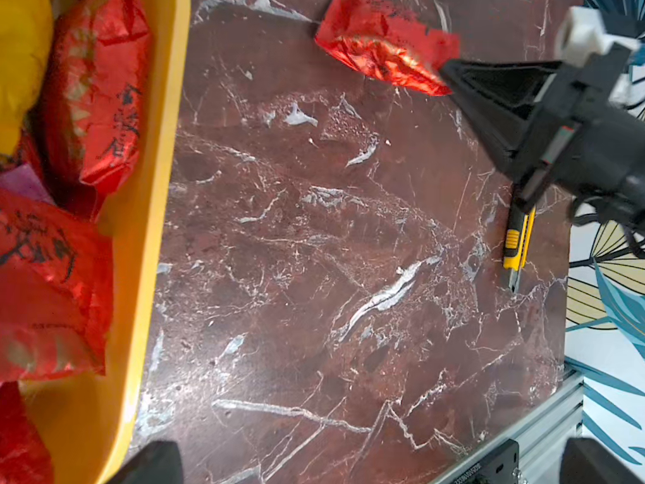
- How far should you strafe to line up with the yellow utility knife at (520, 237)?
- right 16.6 centimetres
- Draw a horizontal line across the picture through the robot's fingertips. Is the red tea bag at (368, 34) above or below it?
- above
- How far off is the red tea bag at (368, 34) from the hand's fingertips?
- about 24.9 centimetres
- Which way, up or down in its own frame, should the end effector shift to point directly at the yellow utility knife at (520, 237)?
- down
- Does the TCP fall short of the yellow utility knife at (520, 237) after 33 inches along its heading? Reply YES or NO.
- NO
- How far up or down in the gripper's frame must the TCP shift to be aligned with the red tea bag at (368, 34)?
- up 6.1 centimetres
